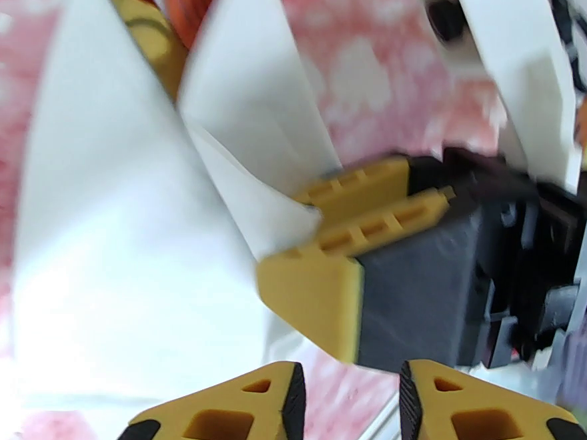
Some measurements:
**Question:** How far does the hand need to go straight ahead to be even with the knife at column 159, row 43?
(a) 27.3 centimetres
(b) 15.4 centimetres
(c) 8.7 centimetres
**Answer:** (c) 8.7 centimetres

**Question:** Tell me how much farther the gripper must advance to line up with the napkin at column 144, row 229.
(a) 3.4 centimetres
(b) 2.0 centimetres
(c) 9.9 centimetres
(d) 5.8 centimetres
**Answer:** (d) 5.8 centimetres

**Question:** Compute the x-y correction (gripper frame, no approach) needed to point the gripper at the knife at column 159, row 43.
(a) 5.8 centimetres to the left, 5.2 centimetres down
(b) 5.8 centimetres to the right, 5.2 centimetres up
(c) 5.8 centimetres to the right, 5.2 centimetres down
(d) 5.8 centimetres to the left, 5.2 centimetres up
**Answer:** (d) 5.8 centimetres to the left, 5.2 centimetres up

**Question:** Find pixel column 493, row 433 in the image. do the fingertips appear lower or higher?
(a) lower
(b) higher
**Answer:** (b) higher

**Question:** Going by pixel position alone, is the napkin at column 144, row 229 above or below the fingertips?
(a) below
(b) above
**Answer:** (b) above

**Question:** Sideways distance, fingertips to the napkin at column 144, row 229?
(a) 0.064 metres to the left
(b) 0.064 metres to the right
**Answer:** (a) 0.064 metres to the left

